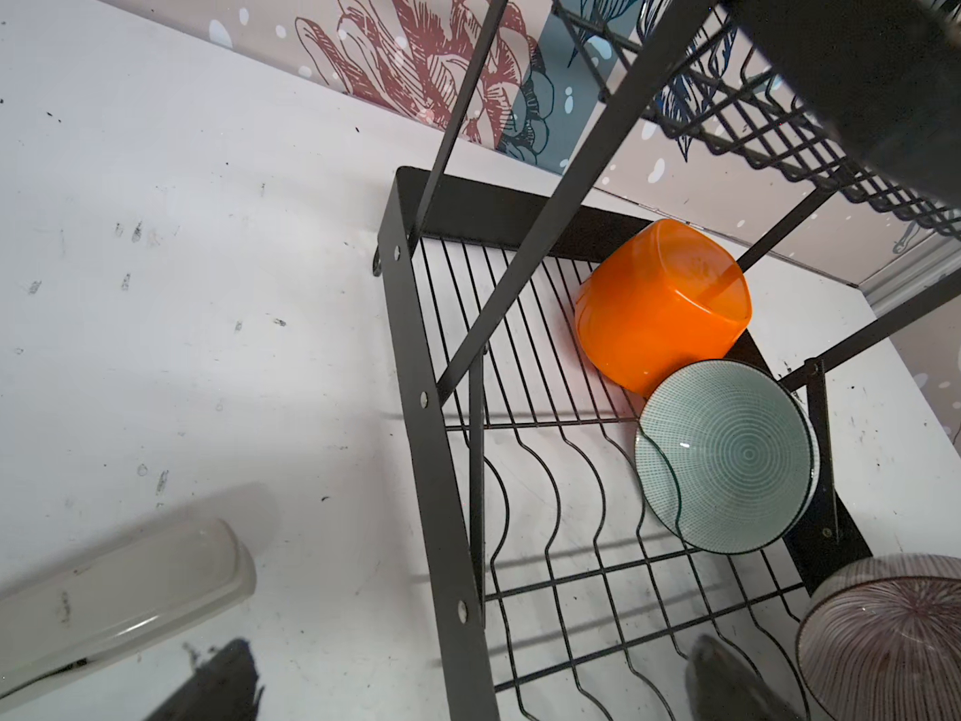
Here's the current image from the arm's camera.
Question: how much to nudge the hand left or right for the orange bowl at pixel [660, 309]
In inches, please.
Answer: right by 5.1in

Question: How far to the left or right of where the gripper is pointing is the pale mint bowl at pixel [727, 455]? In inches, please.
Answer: right by 6.8in

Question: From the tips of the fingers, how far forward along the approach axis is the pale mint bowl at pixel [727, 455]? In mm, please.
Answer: ~190mm

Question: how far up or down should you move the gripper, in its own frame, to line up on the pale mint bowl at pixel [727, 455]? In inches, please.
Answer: down by 3.2in

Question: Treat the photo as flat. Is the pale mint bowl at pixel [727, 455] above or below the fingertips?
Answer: above

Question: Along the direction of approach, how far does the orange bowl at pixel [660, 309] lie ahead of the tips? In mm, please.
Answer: ~233mm

